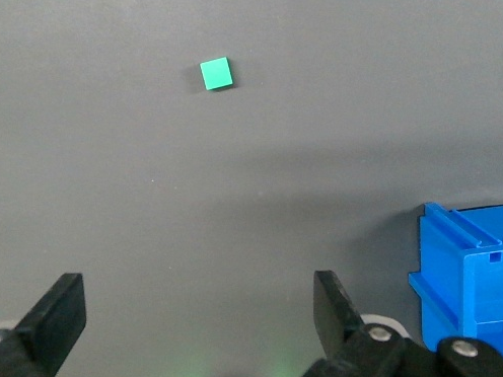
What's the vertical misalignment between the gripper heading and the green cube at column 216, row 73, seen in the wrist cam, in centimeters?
13.1 centimetres up.
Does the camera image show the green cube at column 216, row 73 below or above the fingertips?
Above.
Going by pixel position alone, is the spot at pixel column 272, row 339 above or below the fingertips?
Below.
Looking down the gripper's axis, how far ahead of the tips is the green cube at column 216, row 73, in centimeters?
36.8 centimetres.
